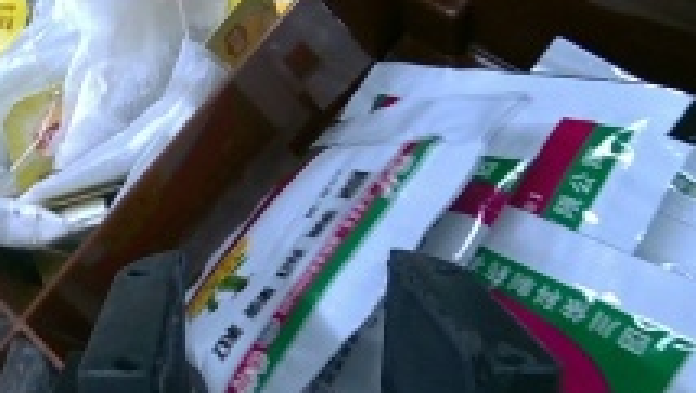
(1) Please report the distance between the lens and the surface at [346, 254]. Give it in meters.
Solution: It's roughly 0.138 meters from the lens.
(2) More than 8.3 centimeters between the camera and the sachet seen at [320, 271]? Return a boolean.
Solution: true
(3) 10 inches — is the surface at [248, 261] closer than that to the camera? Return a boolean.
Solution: true
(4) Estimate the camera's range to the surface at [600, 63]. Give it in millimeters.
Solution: It's 156 millimeters away.
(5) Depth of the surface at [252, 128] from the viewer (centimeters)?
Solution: 16.0 centimeters.
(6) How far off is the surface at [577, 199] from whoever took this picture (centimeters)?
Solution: The camera is 13.5 centimeters from the surface at [577, 199].
